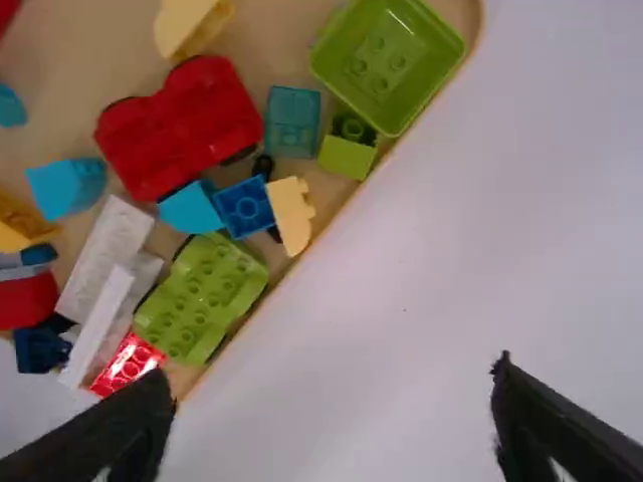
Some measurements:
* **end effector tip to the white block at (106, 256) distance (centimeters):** 22.7
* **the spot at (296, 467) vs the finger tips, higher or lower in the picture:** lower
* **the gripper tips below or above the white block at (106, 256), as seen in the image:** below
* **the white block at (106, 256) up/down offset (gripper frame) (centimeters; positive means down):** 5.0
